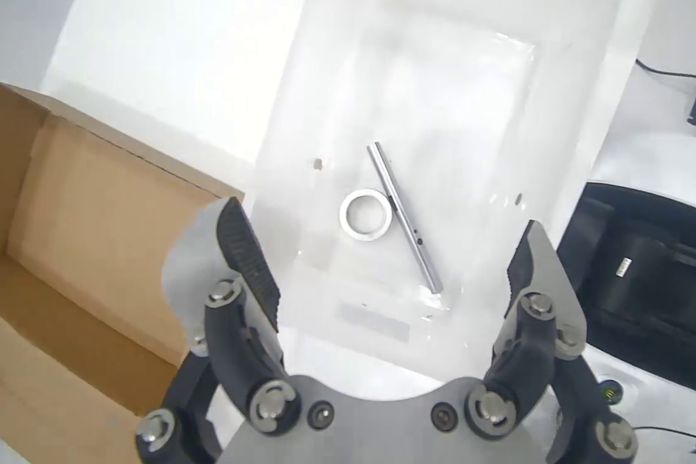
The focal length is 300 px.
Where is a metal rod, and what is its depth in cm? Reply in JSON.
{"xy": [374, 150], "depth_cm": 28.7}
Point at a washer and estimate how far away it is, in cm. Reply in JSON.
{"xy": [377, 195], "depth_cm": 28.8}
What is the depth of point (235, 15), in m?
0.299
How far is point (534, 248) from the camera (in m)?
0.106
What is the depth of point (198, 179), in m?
0.276
